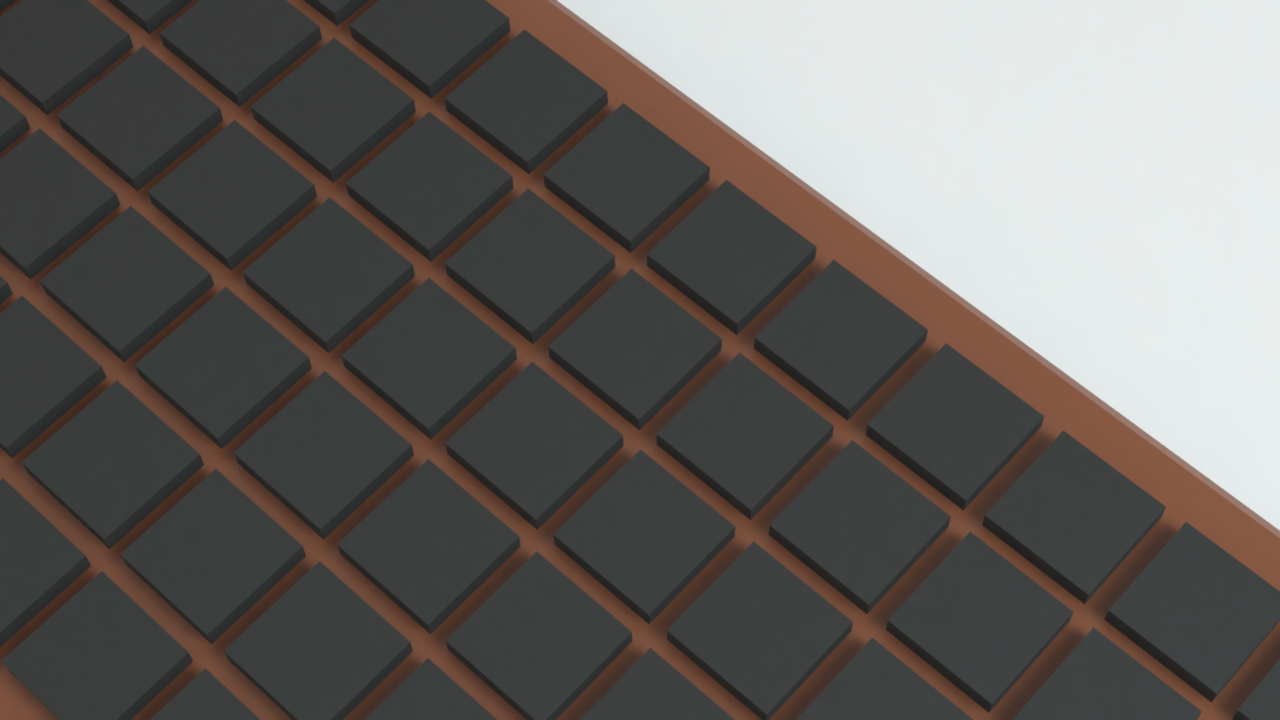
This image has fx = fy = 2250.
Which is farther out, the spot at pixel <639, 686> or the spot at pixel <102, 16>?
the spot at pixel <102, 16>
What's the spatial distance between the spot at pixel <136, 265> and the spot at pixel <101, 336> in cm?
1.1 centimeters
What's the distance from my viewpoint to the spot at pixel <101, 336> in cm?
29.4 centimeters
